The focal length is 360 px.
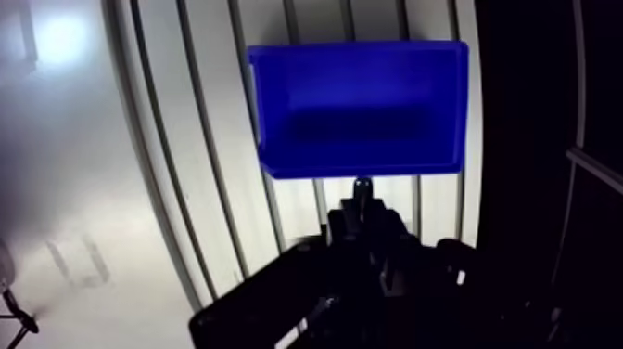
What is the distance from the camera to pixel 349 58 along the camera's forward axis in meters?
0.303

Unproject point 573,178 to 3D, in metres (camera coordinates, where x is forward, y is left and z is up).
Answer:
(1.289, -1.278, -0.002)

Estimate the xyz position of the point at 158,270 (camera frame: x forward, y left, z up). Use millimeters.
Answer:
(405, 171, -114)

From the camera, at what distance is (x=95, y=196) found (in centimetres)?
36.9

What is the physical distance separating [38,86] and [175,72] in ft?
0.589

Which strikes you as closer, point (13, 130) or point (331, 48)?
point (331, 48)

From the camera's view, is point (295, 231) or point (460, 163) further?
point (295, 231)

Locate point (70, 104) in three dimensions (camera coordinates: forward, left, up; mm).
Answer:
(326, 248, 81)

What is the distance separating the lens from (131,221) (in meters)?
0.379

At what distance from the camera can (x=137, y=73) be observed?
32.4cm

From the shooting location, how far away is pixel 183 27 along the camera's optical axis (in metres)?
0.306

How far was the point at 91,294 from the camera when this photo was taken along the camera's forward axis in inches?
17.10

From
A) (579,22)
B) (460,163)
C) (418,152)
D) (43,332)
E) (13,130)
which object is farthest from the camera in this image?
(579,22)

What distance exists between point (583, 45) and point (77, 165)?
1.680m

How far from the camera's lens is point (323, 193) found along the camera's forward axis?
1.204 feet

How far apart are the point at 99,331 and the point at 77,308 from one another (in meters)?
0.053

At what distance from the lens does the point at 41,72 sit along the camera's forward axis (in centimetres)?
31.3

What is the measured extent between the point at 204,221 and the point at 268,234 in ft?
0.237

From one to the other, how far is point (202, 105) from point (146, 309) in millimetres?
294

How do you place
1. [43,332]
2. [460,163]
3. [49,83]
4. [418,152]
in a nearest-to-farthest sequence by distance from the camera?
[460,163]
[418,152]
[49,83]
[43,332]

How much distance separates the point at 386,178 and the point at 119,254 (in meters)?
0.331

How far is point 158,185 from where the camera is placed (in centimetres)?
36.9

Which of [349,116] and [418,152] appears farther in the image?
[349,116]
